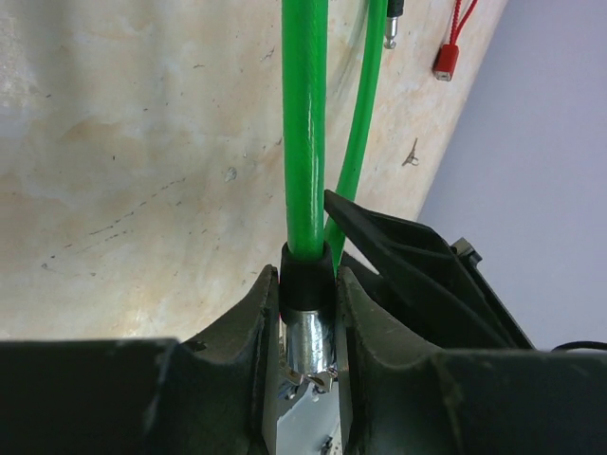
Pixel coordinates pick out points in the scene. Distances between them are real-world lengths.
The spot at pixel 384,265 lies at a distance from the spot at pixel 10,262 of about 0.146m.
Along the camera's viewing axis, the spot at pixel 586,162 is 0.637m out.
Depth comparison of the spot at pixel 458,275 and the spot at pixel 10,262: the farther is the spot at pixel 458,275.
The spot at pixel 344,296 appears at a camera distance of 0.112m.
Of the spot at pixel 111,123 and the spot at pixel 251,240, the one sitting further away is the spot at pixel 251,240.
